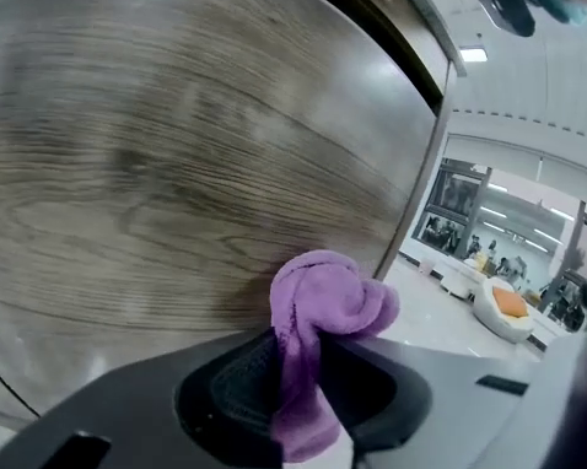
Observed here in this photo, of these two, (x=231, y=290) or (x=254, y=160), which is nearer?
(x=254, y=160)

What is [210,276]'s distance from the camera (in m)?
0.091

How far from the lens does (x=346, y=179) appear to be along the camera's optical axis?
0.350 ft

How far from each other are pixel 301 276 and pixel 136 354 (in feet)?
0.391

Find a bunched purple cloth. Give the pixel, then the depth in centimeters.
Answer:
[319, 300], 8.9 centimeters

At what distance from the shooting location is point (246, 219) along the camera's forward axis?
0.088 m

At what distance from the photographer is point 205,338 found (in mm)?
106

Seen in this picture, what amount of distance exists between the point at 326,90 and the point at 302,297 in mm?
106

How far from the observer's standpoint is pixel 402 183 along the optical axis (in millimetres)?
133

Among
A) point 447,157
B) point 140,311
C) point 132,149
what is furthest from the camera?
point 447,157

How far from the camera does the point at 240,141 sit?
0.073 meters

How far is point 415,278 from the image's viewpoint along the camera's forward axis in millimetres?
2199

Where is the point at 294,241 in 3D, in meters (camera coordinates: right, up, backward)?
(0.000, -0.004, -0.106)

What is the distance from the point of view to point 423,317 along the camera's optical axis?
1.217 metres

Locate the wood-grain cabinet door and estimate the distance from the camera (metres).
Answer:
[143,171], 0.060 metres

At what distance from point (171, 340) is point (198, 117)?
125mm

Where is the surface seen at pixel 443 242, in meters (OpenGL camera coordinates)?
(2.742, -0.130, -2.837)

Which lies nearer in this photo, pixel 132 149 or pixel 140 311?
pixel 132 149

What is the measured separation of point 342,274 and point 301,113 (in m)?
0.083
